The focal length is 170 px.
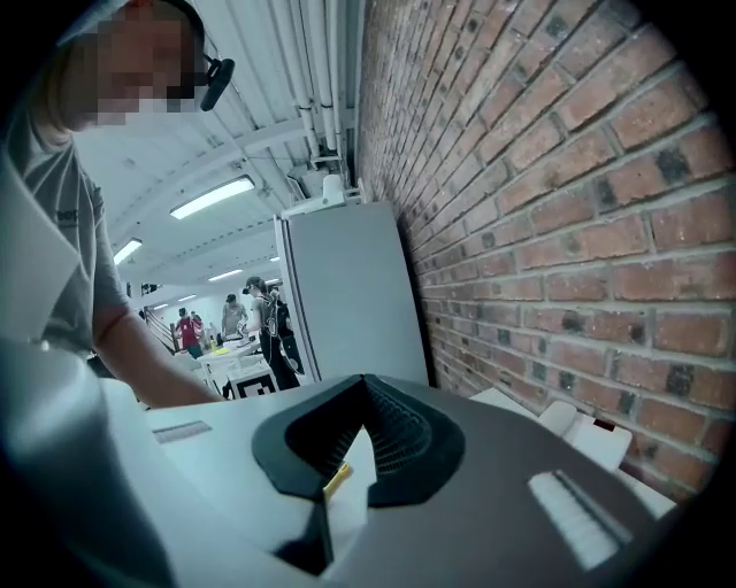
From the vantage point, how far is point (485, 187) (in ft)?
0.996

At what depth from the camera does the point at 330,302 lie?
28.60 inches

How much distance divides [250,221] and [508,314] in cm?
389.9

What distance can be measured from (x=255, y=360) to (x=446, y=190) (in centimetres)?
230.2

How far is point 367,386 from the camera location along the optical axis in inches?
3.95

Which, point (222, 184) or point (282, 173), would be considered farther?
point (282, 173)

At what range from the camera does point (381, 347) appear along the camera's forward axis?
74.9 cm

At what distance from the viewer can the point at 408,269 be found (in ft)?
3.072

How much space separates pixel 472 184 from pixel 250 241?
13.325 feet

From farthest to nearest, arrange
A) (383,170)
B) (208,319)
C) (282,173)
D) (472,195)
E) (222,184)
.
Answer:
(208,319) → (282,173) → (222,184) → (383,170) → (472,195)

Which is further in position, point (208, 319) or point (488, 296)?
point (208, 319)

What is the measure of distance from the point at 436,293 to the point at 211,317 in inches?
188.81

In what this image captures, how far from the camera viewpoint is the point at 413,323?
76.6cm

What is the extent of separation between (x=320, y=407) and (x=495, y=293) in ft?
1.459

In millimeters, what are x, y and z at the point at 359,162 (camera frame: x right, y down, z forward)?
(-87, -1343, 1547)

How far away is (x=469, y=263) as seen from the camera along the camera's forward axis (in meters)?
0.437

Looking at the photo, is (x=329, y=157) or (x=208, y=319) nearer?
(x=329, y=157)

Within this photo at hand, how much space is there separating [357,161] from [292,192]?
4.470 feet

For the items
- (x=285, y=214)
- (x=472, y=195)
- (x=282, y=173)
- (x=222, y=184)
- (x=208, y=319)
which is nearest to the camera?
(x=472, y=195)

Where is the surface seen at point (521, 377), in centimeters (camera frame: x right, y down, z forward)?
(35.5, 19.6, 29.9)

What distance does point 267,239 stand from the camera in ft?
10.770

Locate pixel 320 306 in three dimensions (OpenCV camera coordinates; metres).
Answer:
(-0.202, 0.058, 0.722)

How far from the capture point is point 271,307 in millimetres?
1748
